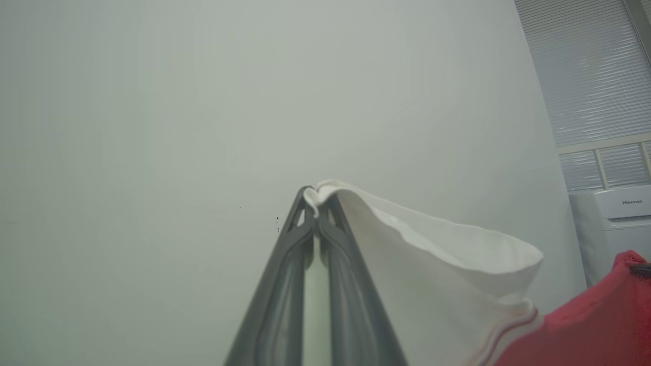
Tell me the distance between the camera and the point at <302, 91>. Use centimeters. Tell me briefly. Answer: Roughly 57.9cm from the viewpoint.
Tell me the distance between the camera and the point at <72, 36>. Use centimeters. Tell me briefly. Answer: Roughly 48.3cm from the viewpoint.
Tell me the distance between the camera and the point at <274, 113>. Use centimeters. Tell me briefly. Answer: Roughly 55.7cm from the viewpoint.
